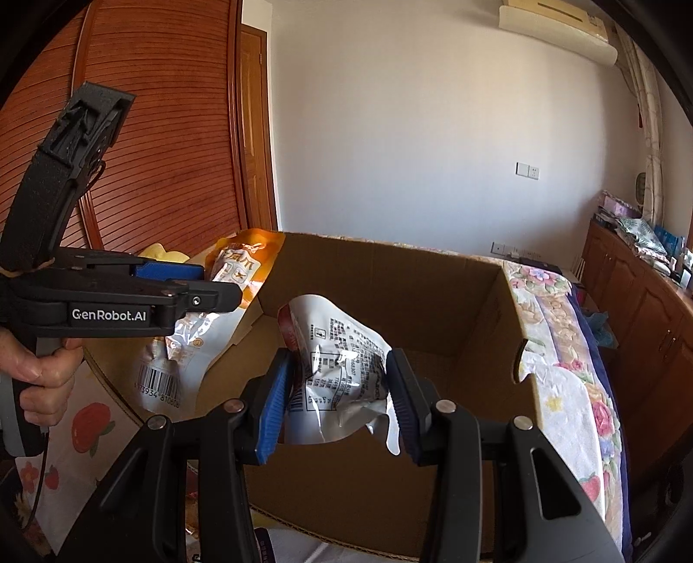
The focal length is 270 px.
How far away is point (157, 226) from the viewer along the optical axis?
67.7 cm

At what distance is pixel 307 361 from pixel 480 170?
1.69 meters

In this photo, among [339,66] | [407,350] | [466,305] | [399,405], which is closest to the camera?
[399,405]

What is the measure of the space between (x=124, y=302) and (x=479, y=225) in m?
1.81

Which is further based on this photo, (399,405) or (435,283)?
(435,283)

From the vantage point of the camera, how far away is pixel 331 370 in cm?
10.3

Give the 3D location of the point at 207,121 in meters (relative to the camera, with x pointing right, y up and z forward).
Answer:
(-0.482, 0.619, 0.744)

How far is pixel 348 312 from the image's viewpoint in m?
0.28

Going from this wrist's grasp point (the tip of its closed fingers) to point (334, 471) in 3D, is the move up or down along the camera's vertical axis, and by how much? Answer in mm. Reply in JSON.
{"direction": "down", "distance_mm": 101}

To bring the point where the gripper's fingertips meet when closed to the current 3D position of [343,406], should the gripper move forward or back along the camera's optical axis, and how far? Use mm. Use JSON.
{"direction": "back", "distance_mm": 31}

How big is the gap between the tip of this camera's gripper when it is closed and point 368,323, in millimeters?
154

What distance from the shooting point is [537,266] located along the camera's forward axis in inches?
55.21

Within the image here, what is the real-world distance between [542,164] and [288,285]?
1.71 m

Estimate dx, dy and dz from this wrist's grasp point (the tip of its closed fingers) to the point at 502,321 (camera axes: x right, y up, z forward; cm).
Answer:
(11.6, 1.4, 3.7)

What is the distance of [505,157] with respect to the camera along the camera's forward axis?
48.34 inches

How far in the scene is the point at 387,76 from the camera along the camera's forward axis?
122.0cm

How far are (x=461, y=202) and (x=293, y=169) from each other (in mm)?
1210

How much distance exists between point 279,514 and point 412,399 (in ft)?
0.51

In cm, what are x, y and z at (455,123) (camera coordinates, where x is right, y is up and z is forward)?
(68.2, 98.5, 124.2)

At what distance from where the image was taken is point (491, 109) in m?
1.09

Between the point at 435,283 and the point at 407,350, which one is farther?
the point at 407,350

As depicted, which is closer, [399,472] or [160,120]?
[399,472]

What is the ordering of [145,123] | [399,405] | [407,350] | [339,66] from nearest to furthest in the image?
[399,405] < [407,350] < [145,123] < [339,66]

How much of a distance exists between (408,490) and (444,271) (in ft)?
0.60

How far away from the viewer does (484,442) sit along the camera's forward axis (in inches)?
2.38

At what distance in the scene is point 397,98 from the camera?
1.28m

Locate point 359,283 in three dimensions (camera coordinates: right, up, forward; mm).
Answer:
(19, 7, 259)
